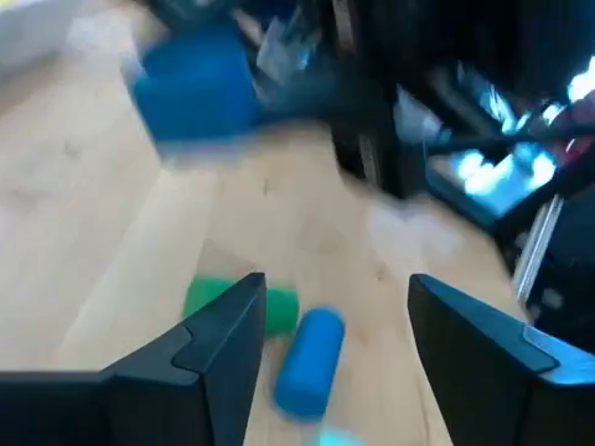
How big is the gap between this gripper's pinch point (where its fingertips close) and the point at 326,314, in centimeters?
14.9

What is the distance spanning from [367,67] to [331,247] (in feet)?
0.685

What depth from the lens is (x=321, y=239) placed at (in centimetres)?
35.2

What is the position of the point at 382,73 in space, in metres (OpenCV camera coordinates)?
(0.035, -0.061, 0.164)

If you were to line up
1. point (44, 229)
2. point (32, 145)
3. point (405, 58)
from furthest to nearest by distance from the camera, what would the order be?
1. point (32, 145)
2. point (44, 229)
3. point (405, 58)

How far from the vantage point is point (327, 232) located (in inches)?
14.38

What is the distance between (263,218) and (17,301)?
17.8 centimetres

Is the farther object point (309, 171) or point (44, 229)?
point (309, 171)

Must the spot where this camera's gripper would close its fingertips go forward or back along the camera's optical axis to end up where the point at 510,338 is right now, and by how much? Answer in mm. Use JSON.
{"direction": "back", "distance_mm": 42}

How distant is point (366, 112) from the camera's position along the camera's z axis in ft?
0.522

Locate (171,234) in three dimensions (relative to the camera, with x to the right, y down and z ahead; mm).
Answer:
(-80, 8, 256)

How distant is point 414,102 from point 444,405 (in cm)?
12.7

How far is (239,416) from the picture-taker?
8.2 cm

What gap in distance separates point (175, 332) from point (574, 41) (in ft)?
0.462

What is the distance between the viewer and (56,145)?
0.248 metres

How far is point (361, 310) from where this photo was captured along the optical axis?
321mm

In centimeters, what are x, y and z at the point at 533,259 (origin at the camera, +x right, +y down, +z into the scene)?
(33.3, 5.2, 56.0)

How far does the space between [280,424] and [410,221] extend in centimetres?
33.3

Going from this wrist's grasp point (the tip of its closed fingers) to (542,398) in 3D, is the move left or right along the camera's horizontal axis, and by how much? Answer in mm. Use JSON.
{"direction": "right", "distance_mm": 23}

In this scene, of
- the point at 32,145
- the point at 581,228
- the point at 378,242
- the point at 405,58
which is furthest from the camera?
the point at 581,228

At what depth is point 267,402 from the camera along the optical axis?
21.9cm

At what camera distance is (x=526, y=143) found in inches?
21.09

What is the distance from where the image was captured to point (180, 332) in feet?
0.235

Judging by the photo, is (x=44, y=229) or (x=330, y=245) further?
(x=330, y=245)

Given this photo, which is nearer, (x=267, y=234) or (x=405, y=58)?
(x=405, y=58)

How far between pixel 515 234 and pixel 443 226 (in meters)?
0.154

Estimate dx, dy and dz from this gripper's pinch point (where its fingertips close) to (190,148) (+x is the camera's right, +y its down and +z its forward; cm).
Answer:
(-5.0, -4.7, 3.7)
